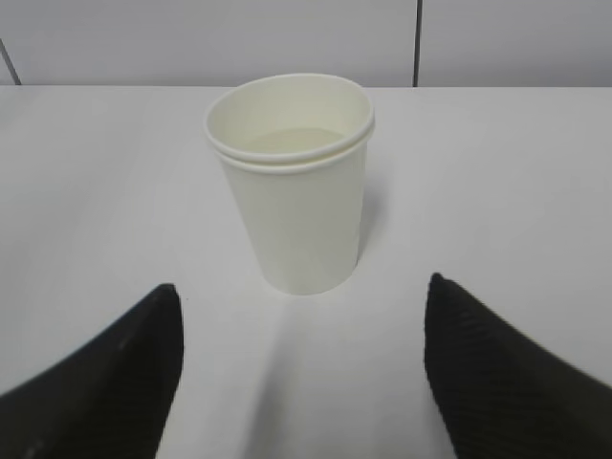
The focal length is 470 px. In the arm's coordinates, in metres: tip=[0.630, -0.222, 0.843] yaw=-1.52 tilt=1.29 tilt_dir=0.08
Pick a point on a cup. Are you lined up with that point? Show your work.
Cup: pixel (288, 136)
Where the gripper would land if it went straight down: (321, 454)
Error right in the picture ≈ -0.008 m
Error up in the picture ≈ 0.128 m
Picture right, in the arm's axes = (cos(yaw), sin(yaw)) = (cos(-1.52), sin(-1.52)) = (0.051, -0.999)
Picture up, in the arm's axes = (-sin(yaw), cos(yaw)) = (0.999, 0.051)
Move = error right × picture right + error up × picture up = -0.008 × (0.051, -0.999) + 0.128 × (0.999, 0.051) = (0.127, 0.015) m
Goal = tip + move = (0.630, -0.222) + (0.127, 0.015) = (0.757, -0.207) m
Distance to move = √(0.127² + 0.015²) = 0.128 m
Lined up (within 0.02 m)? 0.128 ≥ 0.02, so no
